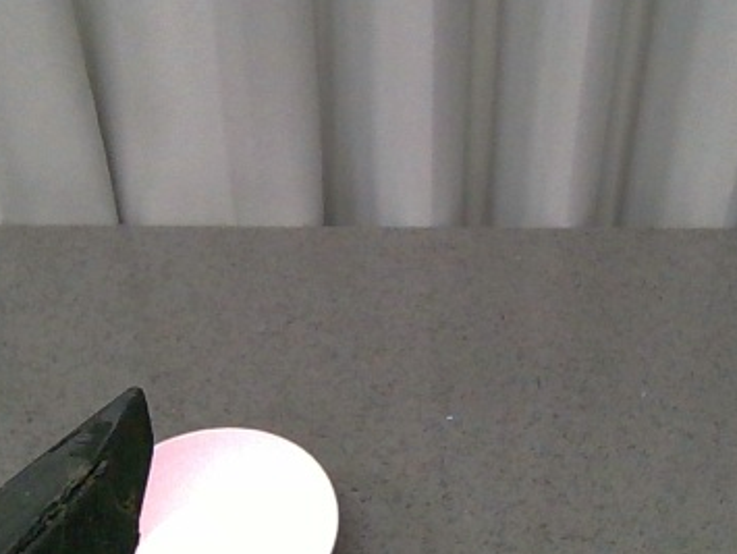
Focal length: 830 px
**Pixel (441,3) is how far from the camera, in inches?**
23.8 in

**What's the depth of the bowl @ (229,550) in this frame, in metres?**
0.442 m

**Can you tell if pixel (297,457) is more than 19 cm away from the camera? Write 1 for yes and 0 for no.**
1

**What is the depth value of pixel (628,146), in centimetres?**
71.6 cm

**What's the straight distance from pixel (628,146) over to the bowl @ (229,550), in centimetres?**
48.2 cm

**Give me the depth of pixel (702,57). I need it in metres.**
0.640 m

